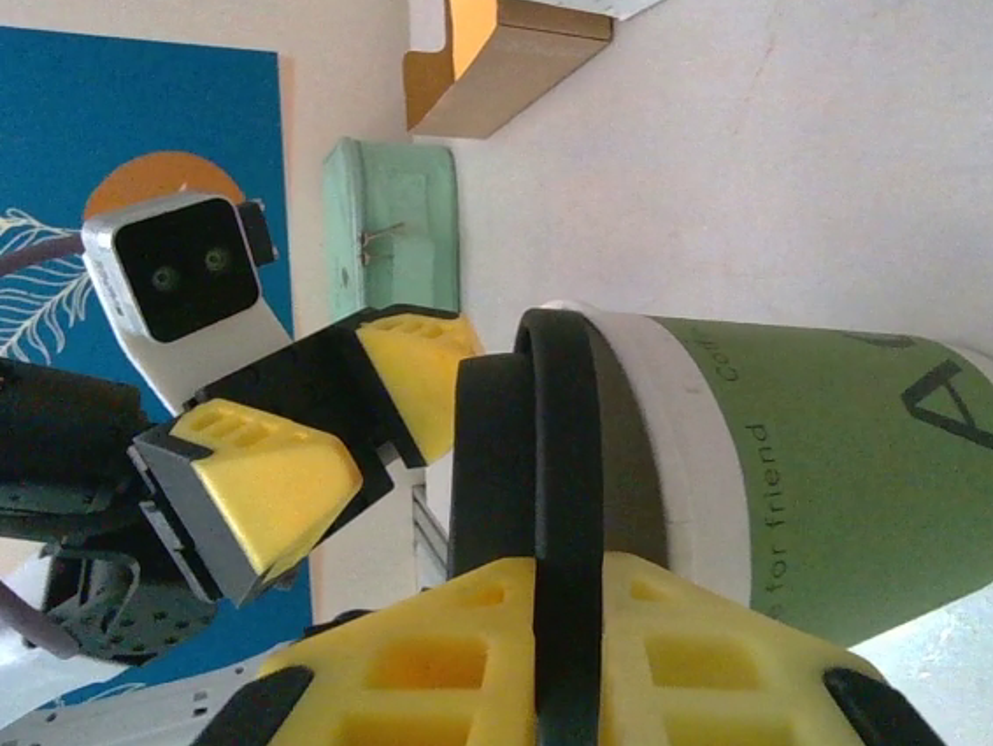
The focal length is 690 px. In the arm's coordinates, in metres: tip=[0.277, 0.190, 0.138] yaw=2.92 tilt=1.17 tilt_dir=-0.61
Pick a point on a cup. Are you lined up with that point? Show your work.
Cup: at (844, 481)
Spot straight below the gripper: (746, 555)
Error right in the image: about -0.007 m, after correcting for the viewing angle (in raw pixels, the point is right of the landing spot)
Error up in the image: about 0.007 m
Image right, in the arm's axes = (cos(yaw), sin(yaw)) = (cos(2.92), sin(2.92)) = (-0.976, 0.220)
Image up, in the arm's axes = (-sin(yaw), cos(yaw)) = (-0.220, -0.976)
Move = error right * image right + error up * image up = -0.007 * (-0.976, 0.220) + 0.007 * (-0.220, -0.976) = (0.005, -0.008) m
Goal = tip + move = (0.277, 0.190) + (0.005, -0.008) = (0.282, 0.182) m
Distance to move = sqrt(0.005^2 + (-0.008)^2) = 0.009 m
Lined up (within 0.02 m)? 0.009 < 0.02, so yes
